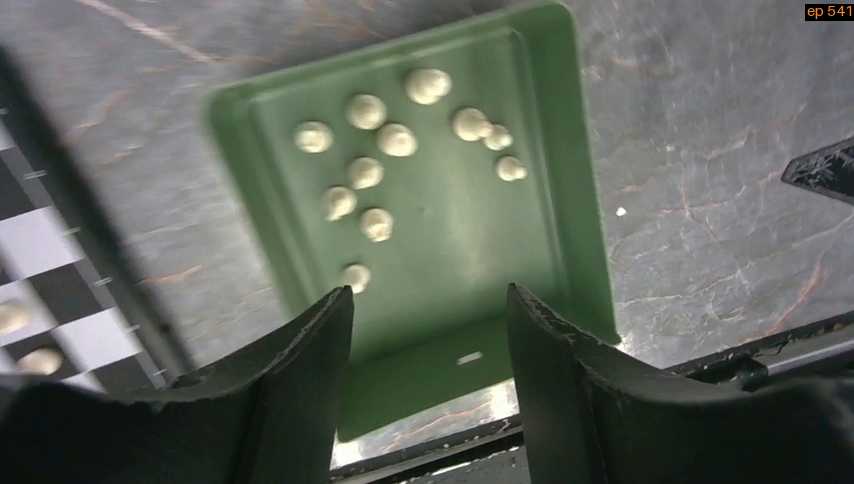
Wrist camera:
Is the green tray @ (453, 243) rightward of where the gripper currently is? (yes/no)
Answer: yes
